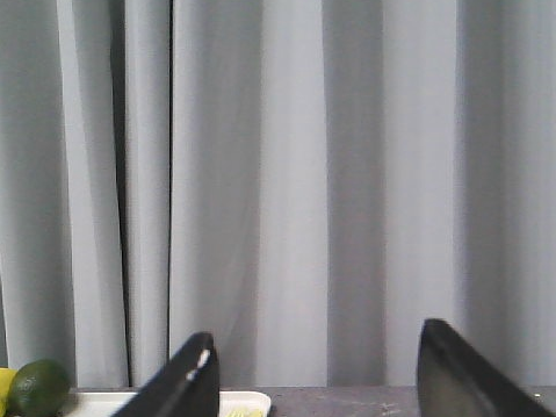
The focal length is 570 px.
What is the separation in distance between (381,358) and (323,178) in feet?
0.87

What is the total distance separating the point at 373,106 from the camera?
75.3 cm

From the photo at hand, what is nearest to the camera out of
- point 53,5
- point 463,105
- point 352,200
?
point 463,105

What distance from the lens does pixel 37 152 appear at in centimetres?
82.6

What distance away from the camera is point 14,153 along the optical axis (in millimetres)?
806

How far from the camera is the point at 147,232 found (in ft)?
2.57

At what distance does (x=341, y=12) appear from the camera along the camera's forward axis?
0.73 meters

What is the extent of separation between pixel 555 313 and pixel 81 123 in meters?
0.66

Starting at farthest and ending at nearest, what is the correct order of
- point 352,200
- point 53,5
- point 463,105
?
1. point 53,5
2. point 352,200
3. point 463,105

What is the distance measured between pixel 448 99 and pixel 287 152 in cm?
22.1

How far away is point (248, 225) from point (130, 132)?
0.20 m

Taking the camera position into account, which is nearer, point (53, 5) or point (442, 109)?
point (442, 109)

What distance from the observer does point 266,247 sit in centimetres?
80.8

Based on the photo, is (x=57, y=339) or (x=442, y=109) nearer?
(x=442, y=109)

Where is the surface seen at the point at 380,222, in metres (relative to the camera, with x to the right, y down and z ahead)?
(0.139, 0.019, 0.770)

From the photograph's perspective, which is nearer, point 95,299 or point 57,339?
point 95,299

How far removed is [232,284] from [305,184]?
182 mm

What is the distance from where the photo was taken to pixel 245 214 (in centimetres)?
81.2

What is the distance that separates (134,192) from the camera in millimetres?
786

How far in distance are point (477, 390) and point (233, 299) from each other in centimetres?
75.3

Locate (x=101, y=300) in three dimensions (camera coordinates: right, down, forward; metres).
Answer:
(-0.237, 0.124, 0.788)

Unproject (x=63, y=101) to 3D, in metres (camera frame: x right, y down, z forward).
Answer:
(-0.296, -0.147, 0.815)

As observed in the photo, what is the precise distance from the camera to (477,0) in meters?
0.71
